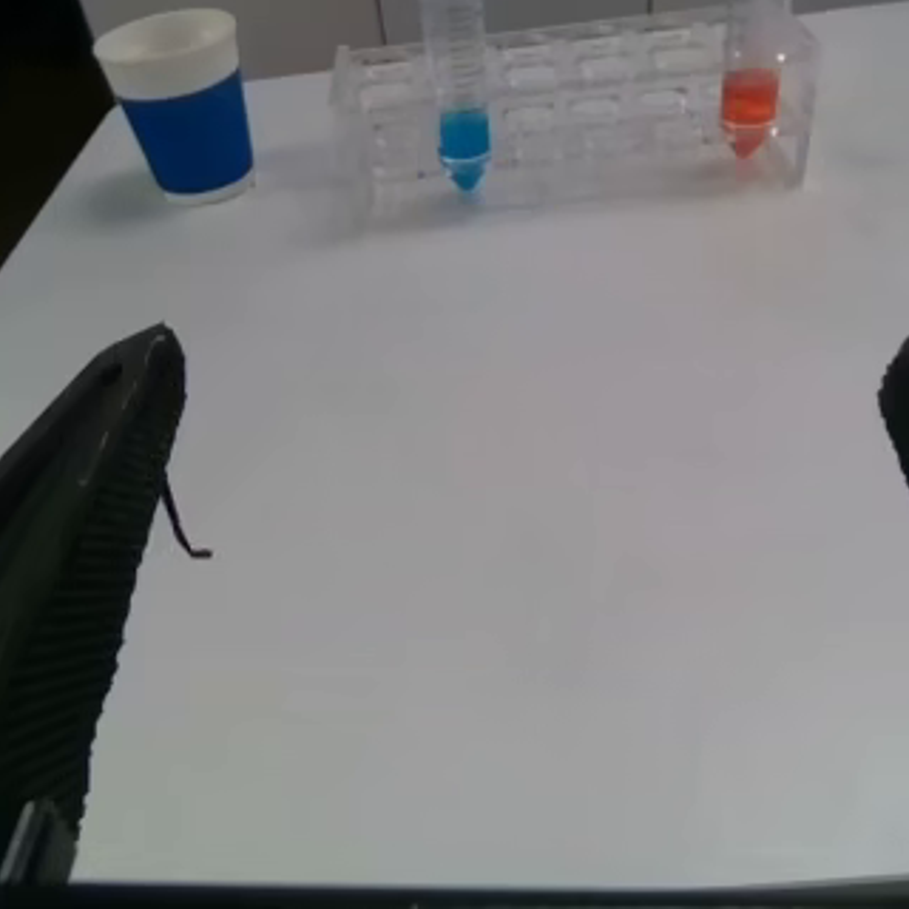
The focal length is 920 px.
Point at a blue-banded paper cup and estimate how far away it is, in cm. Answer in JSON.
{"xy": [169, 58], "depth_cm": 47.1}
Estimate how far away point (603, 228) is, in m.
0.461
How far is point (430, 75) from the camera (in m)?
0.456
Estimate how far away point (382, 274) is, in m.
0.453
